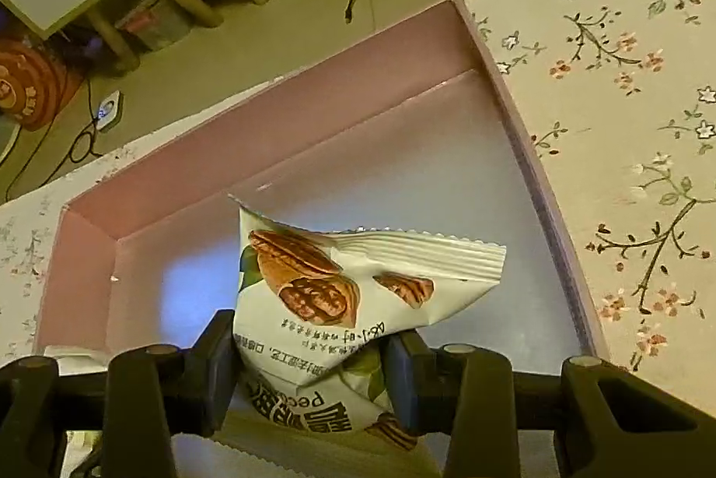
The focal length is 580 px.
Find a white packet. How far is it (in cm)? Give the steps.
Position in the image: (315, 299)
Edges: (343, 433), (373, 230)
Apparent size = √((373 - 343)² + (433 - 230)²) = 205 px
Real size ≈ 4.7 cm
Depth = focal length · real size / apparent size = 580 · 4.7 / 205 = 13.3 cm
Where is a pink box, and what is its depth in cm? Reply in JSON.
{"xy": [406, 130], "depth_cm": 27.3}
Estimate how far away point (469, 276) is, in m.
0.120
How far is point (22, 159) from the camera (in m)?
1.324
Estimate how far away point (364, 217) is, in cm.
26.1
